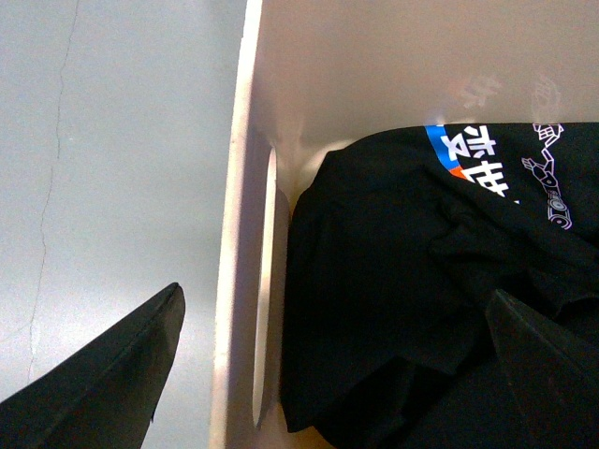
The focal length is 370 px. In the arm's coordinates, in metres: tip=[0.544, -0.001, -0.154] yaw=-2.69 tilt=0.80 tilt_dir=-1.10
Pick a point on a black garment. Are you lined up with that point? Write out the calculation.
Black garment: at (402, 245)
Going straight down, the gripper lands at: (316, 320)
Offset right in the image ~ 0.057 m
Offset up in the image ~ 0.049 m
Image right, in the arm's axes = (cos(yaw), sin(yaw)) = (cos(-2.69), sin(-2.69)) = (-0.900, -0.436)
Image up, in the arm's axes = (-sin(yaw), cos(yaw)) = (0.436, -0.900)
Move = offset right * image right + offset up * image up = 0.057 * (-0.900, -0.436) + 0.049 * (0.436, -0.900) = (-0.030, -0.069) m
New position = tip + move = (0.544, -0.001) + (-0.030, -0.069) = (0.514, -0.070) m
Distance to move = sqrt((-0.030)**2 + (-0.069)**2) = 0.075 m
Lined up (within 0.02 m)? 0.075 >= 0.02, so no
